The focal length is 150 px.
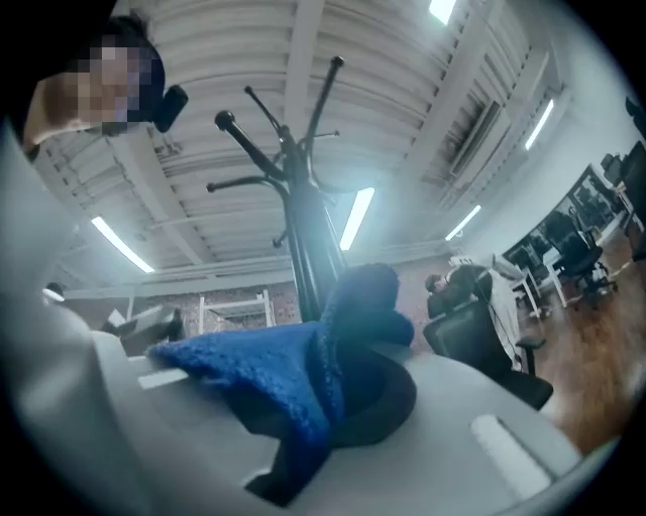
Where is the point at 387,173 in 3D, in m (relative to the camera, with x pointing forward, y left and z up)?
(2.101, -0.930, 1.240)

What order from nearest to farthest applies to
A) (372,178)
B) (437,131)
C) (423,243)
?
(437,131), (372,178), (423,243)

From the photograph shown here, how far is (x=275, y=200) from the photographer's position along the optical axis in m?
2.054

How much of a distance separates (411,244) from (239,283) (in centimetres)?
388.1

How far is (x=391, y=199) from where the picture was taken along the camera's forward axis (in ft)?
7.886

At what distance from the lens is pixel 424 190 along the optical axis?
256.1cm

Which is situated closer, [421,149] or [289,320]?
[421,149]

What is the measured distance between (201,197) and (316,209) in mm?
2315

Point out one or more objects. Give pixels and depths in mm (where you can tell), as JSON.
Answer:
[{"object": "pole", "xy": [303, 242], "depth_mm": 153}, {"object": "cloth", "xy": [303, 372]}]

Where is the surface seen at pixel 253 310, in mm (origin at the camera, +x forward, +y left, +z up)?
(2381, 1247, -975)

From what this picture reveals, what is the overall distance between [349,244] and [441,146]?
7.210 ft

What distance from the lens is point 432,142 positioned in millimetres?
1467

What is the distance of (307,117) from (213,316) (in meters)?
3.221

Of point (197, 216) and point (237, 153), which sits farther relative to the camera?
point (197, 216)

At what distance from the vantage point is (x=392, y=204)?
2421mm

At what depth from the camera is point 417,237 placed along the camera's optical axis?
12.092 feet

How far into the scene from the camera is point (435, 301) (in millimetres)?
1044

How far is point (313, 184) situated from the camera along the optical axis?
189 millimetres
